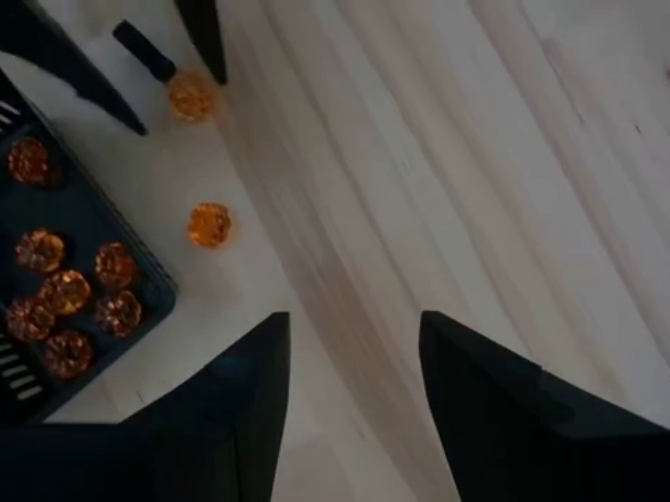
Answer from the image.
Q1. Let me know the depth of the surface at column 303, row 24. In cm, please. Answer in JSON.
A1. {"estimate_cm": 23.7}

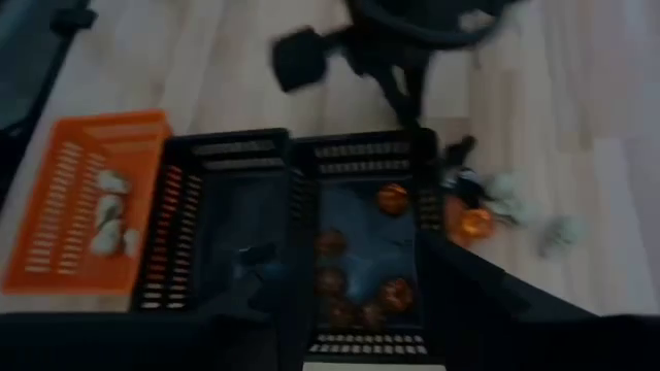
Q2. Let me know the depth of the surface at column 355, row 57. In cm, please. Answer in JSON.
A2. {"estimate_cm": 24.2}

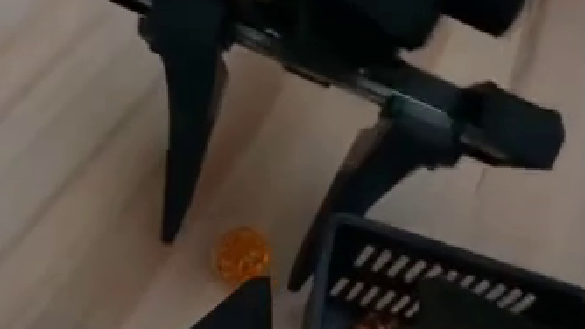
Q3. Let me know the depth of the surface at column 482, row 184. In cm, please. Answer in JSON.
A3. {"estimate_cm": 29.8}

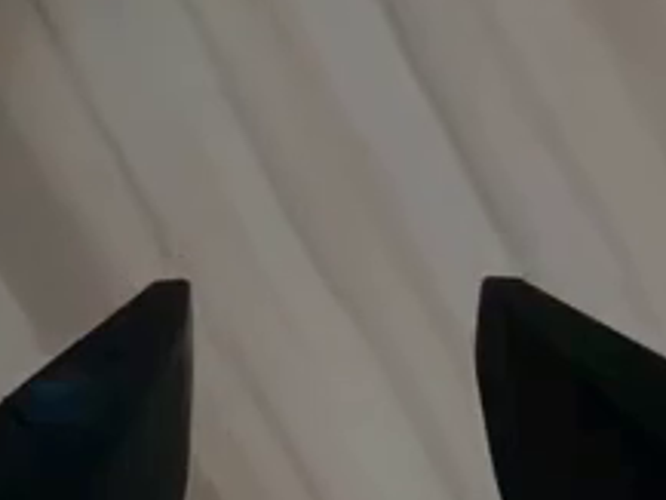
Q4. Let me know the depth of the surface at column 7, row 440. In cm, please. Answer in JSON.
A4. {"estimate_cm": 6.9}

